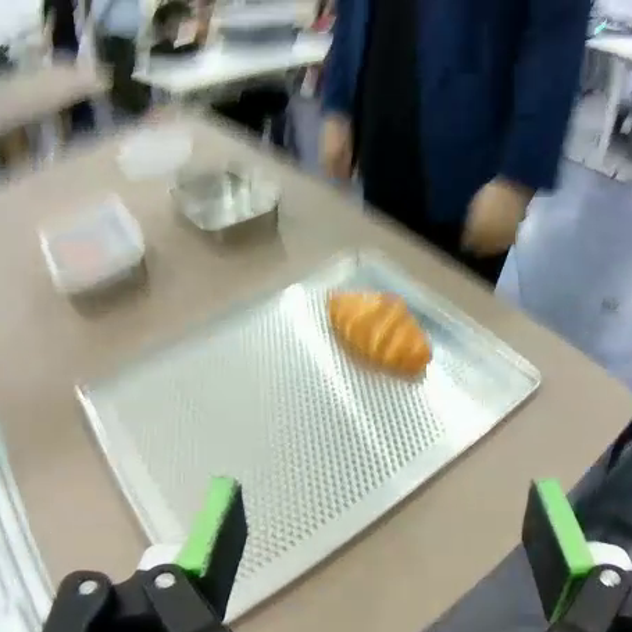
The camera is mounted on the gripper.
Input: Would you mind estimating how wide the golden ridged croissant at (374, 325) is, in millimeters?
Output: About 98 mm across.
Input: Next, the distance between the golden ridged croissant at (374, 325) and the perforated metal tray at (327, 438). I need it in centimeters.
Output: About 13.0 cm apart.
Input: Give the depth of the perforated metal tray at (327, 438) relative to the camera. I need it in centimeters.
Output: About 47.3 cm.
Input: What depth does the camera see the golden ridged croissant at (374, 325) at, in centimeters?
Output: I'd estimate 52.7 cm.
